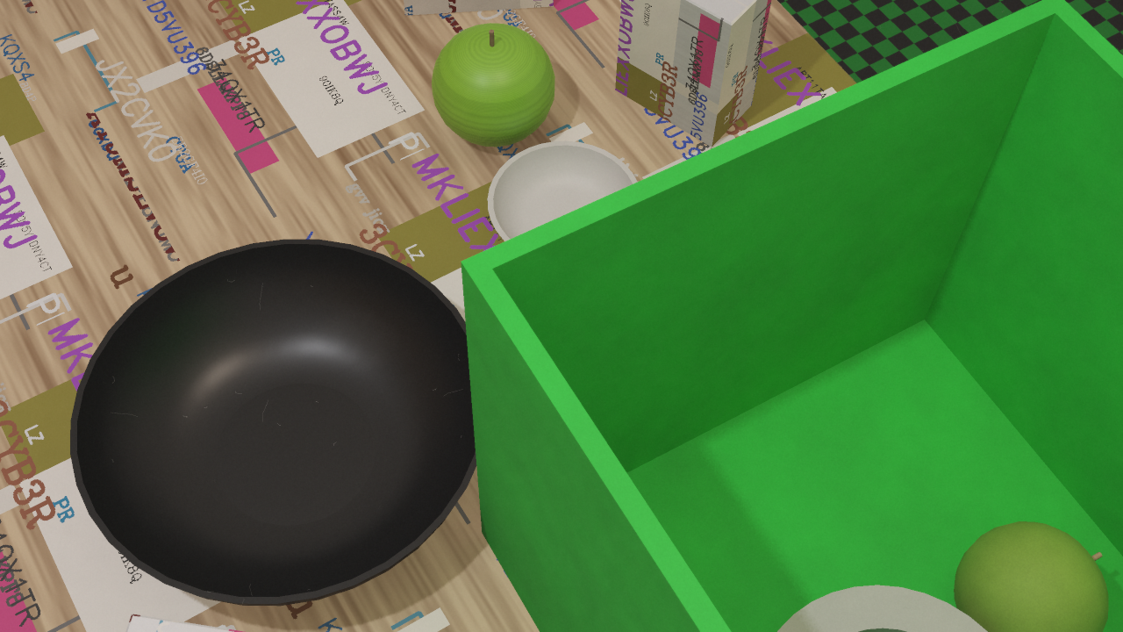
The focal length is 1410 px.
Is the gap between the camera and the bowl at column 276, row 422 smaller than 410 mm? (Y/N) N
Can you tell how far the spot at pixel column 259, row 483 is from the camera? 666 mm
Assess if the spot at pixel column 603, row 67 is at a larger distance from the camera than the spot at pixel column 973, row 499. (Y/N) Y
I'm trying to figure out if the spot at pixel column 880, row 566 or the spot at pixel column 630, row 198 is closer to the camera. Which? The spot at pixel column 630, row 198
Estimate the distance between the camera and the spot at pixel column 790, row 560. 650 mm
